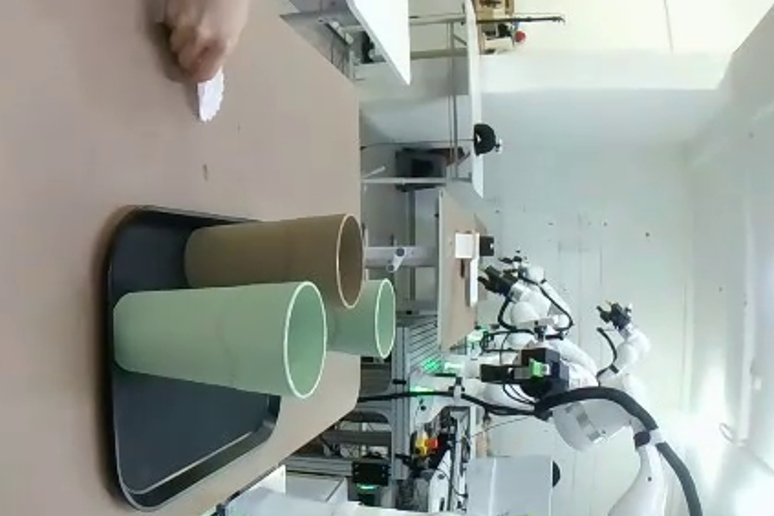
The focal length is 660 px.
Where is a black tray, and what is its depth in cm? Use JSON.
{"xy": [174, 430], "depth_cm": 60.4}
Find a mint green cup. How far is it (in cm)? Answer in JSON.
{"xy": [361, 330], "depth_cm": 62.7}
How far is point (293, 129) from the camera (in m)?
0.830
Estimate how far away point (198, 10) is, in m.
0.518
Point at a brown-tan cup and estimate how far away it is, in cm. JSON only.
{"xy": [315, 249], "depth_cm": 55.2}
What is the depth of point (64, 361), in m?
0.454
